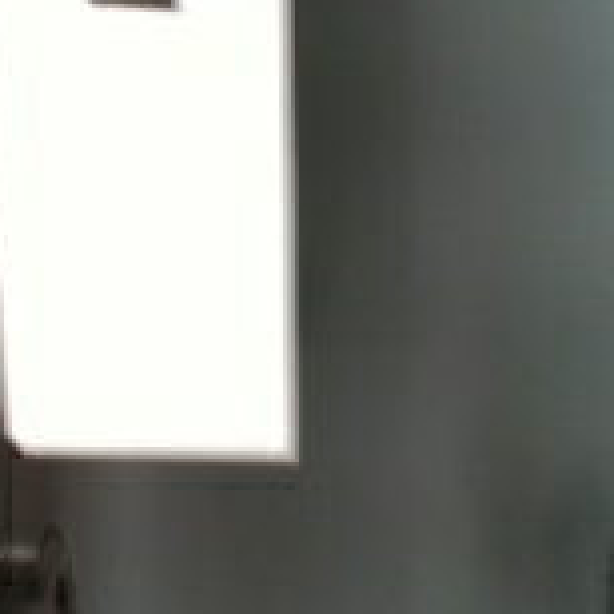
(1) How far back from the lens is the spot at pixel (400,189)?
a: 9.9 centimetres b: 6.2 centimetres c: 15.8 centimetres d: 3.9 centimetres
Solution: c: 15.8 centimetres
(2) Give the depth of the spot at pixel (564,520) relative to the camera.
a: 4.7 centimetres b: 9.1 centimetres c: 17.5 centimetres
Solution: c: 17.5 centimetres
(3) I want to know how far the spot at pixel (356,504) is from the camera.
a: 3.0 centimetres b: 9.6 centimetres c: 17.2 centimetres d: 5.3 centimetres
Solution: c: 17.2 centimetres
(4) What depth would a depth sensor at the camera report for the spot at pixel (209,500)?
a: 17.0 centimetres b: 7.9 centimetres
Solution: a: 17.0 centimetres
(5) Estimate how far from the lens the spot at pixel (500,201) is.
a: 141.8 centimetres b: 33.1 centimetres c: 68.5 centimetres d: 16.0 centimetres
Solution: d: 16.0 centimetres
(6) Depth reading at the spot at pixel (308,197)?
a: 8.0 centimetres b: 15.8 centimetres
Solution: b: 15.8 centimetres
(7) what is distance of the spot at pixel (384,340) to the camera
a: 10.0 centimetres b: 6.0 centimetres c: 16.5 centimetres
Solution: c: 16.5 centimetres
